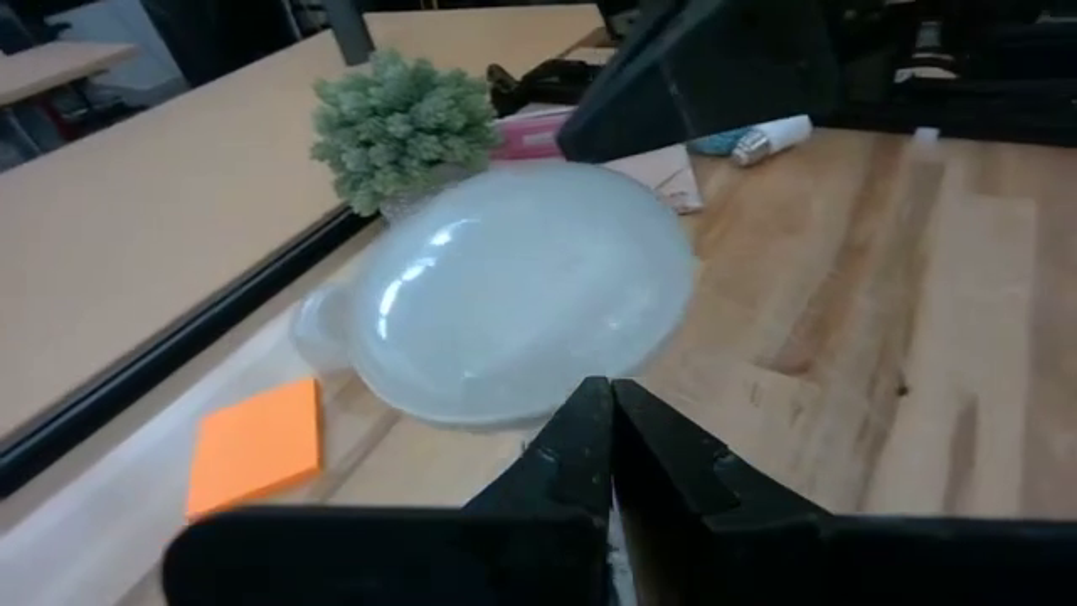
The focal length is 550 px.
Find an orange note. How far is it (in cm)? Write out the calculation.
Pixel: (259, 436)
Edge pixels: (192, 468), (318, 426)
Span in pixels = sqrt((318 - 192)^2 + (468 - 426)^2) = 133 px
True span: about 7.7 cm
Distance from the camera = focal length * true span / span in pixels = 550 * 7.7 / 133 = 31.8 cm
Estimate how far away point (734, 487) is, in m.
0.06
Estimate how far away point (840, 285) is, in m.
0.34
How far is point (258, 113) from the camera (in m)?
0.86
